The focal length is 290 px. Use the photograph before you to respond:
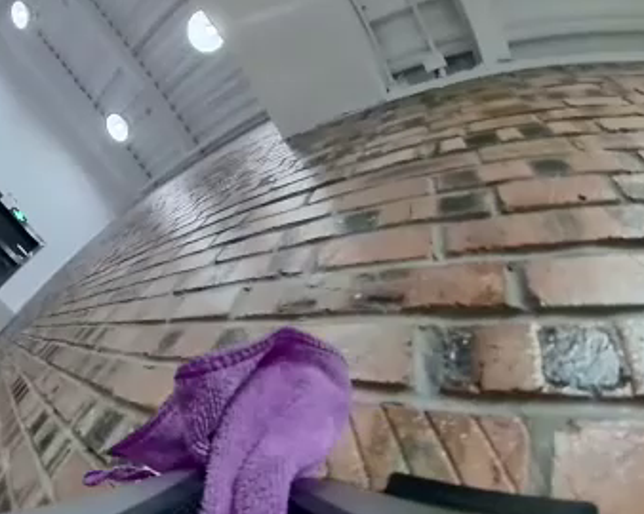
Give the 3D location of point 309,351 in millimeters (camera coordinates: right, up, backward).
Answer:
(-4, -35, -107)

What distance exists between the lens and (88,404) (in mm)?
242

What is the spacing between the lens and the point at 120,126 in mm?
4672

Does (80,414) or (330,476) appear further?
(80,414)

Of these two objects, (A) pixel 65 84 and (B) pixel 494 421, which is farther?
(A) pixel 65 84

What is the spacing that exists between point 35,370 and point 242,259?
625mm

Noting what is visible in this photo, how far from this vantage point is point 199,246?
0.52 m

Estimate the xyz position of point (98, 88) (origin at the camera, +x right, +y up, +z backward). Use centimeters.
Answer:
(-396.9, 359.5, -436.3)

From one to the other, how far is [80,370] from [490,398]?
51.5cm

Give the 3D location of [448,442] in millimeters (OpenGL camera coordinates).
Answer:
(66, -83, -121)

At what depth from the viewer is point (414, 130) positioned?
0.55 metres

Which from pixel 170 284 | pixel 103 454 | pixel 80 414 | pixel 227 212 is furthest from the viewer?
pixel 227 212

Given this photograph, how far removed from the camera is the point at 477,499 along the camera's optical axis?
0.288 feet

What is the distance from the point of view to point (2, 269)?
2.97 metres

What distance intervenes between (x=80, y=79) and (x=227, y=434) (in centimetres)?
724.1

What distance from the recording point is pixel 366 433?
0.14 metres

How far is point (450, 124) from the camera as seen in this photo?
50.1 cm

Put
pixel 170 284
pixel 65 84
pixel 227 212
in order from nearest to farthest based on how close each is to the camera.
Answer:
1. pixel 170 284
2. pixel 227 212
3. pixel 65 84

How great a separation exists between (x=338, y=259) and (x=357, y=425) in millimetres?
170

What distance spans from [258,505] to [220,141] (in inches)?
194.55

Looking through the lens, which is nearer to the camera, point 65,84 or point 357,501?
point 357,501

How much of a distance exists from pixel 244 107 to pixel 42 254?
428.2cm

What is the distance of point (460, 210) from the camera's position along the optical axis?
0.923 feet
